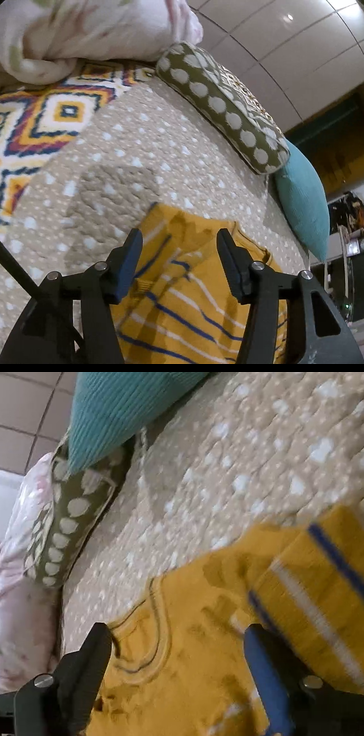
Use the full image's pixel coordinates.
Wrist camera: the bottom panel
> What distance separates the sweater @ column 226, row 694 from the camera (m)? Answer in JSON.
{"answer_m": 0.138}
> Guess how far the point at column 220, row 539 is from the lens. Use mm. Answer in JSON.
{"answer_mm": 200}
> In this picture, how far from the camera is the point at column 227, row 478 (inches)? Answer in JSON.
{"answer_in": 7.9}
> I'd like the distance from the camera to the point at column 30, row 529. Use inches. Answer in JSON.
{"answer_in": 27.3}
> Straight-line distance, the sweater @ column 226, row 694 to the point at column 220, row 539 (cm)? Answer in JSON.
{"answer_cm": 11.1}
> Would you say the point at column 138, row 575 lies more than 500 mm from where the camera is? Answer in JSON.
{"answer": false}
